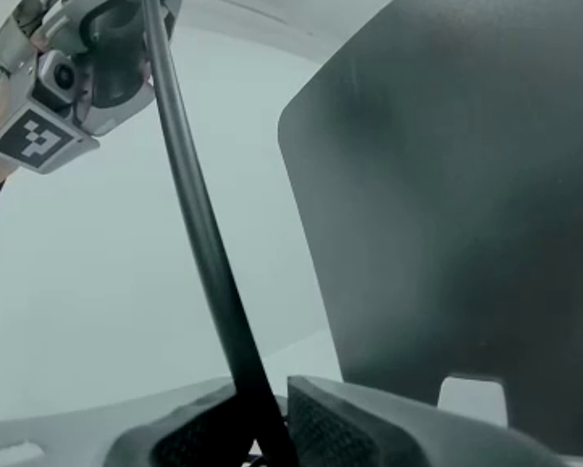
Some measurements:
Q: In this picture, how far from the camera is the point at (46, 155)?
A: Approximately 0.15m
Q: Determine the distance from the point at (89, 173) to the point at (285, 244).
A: Approximately 1.03m
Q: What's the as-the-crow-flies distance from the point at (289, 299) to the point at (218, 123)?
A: Approximately 1.06m
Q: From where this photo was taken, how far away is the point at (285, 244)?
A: Approximately 1.35m
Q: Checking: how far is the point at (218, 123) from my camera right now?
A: Approximately 1.30m
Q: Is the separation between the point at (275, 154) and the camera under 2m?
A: Yes
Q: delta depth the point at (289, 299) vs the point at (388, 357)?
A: Approximately 1.13m
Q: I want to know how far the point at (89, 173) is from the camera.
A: Approximately 0.86m
